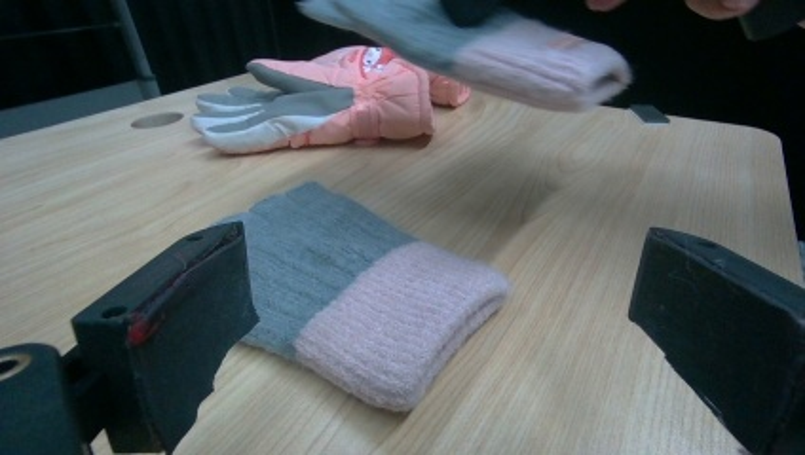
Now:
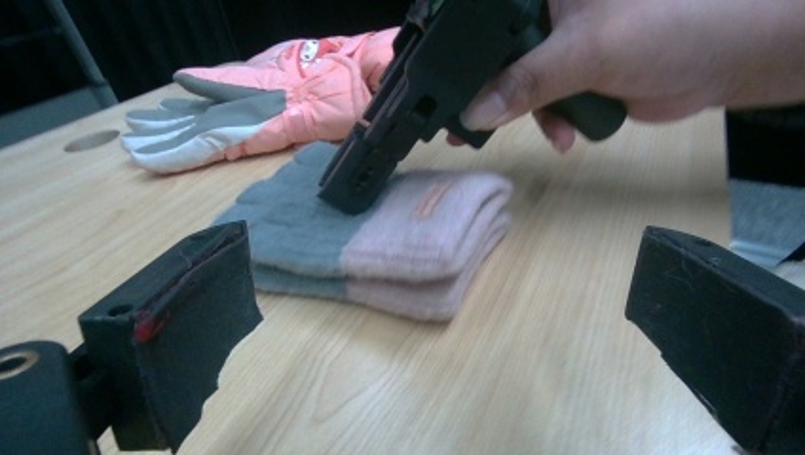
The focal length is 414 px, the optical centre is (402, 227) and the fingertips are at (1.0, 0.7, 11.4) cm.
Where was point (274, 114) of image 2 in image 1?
[341, 108]
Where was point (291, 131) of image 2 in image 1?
[356, 126]
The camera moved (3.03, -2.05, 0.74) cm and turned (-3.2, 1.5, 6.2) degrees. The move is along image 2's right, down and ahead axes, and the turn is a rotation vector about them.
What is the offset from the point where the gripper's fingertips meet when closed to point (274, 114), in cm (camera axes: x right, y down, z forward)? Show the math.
Same point in image 1: (341, 108)
Lens distortion: small
Corrected for the turn = (341, 108) rotated by (3.2, -1.5, -6.2) degrees = (315, 90)
Disparity in x = 315 − 274 = 41 px
Pixels from centre = 315 − 402 = -87 px
Depth = (focal length × move right − pixels from centre × move ahead) / disparity = (414 × 3.03 − (-87) × 0.74) / 41 = (1254.42 − (-64.38)) / 41 = 1318.8 / 41 = 32.2 cm
Right of the camera = (x − centre x) × depth / focal length = (274 − 402) × 32.2 / 414 = -10.0 cm
Down from the camera = (y − centre y) × depth / focal length = (114 − 227) × 32.2 / 414 = -8.8 cm
From the fingertips = (right, down, depth) − fingertips = (-10.0, -8.8, 32.2) − (1.0, 0.7, 11.4) = (-11.0, -9.5, 20.8) cm
Between the fingers? no
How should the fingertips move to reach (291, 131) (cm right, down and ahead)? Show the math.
Same point in image 1: (356, 126)
Lens distortion: small
Corrected for the turn = (356, 126) rotated by (3.2, -1.5, -6.2) degrees = (332, 107)
Disparity in x = 332 − 291 = 41 px
Pixels from centre = 332 − 402 = -70 px
Depth = (focal length × move right − pixels from centre × move ahead) / disparity = (414 × 3.03 − (-70) × 0.74) / 41 = (1254.42 − (-51.8)) / 41 = 1306.22 / 41 = 31.9 cm
Right of the camera = (x − centre x) × depth / focal length = (291 − 402) × 31.9 / 414 = -8.6 cm
Down from the camera = (y − centre y) × depth / focal length = (131 − 227) × 31.9 / 414 = -7.4 cm
From the fingertips = (right, down, depth) − fingertips = (-8.6, -7.4, 31.9) − (1.0, 0.7, 11.4) = (-9.6, -8.1, 20.5) cm
Between the fingers? no
